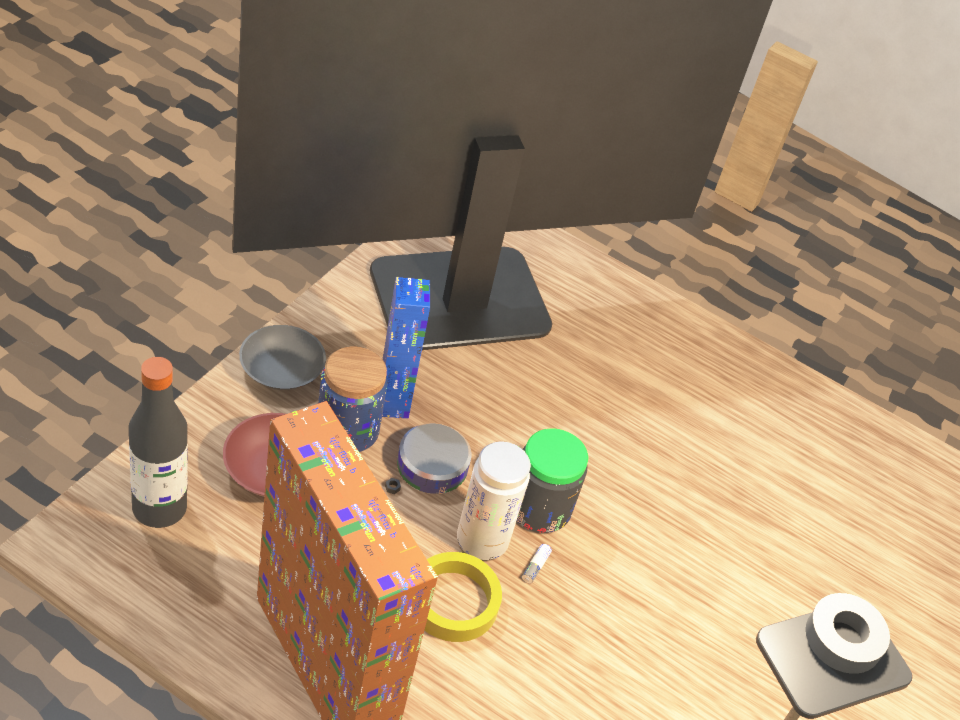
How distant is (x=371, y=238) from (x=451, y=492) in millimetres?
332

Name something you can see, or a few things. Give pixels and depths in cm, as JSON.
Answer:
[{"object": "battery", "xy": [536, 563], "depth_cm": 150.7}, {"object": "jar", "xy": [552, 479], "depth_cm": 148.0}]

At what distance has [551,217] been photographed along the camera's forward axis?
5.637 ft

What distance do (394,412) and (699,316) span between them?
47.8 cm

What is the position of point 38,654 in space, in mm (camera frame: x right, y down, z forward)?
(-752, 501, 2281)

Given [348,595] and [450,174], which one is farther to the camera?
[450,174]

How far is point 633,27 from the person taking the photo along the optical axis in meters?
1.523

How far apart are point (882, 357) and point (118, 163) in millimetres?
1845

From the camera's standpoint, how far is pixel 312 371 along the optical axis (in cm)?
165.0

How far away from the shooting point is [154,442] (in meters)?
1.370

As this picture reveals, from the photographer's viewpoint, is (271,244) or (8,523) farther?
(8,523)

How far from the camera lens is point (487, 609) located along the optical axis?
1.444 metres

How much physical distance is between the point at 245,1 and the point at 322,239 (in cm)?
35.5

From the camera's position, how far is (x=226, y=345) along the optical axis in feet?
9.253

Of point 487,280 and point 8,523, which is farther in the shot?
point 8,523

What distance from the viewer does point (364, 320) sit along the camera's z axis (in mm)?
1737

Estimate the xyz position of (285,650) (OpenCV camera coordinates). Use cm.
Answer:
(-20.2, 30.2, 139.4)

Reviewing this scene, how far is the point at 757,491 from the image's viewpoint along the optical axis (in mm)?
1650
